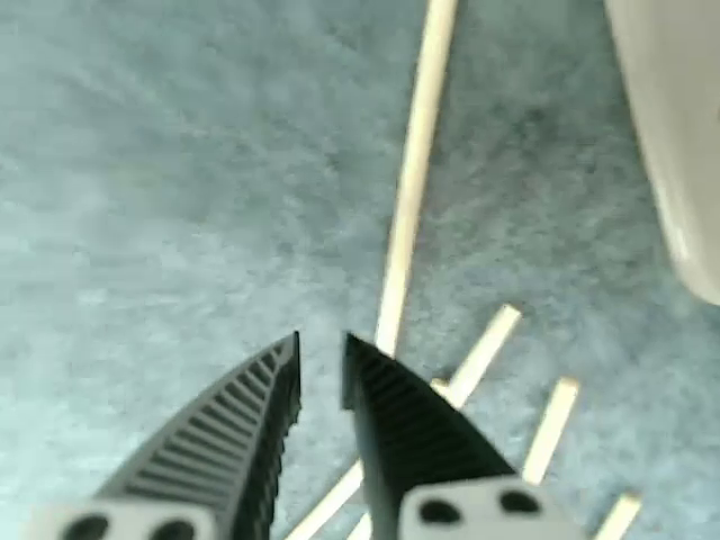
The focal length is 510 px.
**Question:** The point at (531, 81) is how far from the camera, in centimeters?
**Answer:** around 13 cm

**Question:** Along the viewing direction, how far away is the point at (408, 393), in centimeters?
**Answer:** around 11 cm

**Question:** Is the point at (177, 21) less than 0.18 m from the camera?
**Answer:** yes

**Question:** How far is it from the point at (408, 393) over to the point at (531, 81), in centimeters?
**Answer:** around 8 cm

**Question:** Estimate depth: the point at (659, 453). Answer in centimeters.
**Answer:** around 16 cm

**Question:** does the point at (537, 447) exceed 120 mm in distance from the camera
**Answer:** yes

